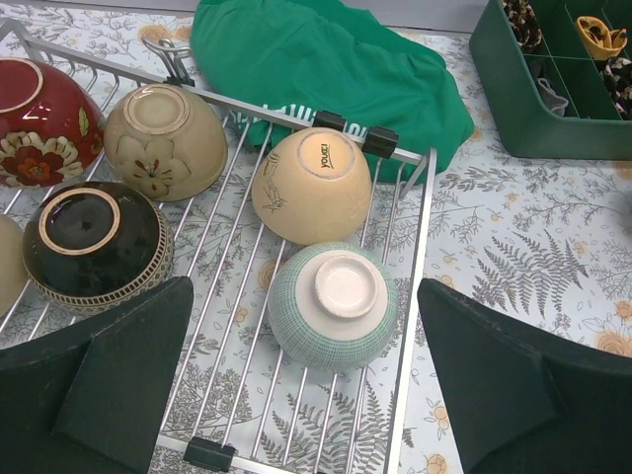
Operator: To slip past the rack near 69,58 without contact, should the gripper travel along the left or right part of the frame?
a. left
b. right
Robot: b
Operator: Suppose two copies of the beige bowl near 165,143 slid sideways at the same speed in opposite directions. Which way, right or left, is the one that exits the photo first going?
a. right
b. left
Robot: b
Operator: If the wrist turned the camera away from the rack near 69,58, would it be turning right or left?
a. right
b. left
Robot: a
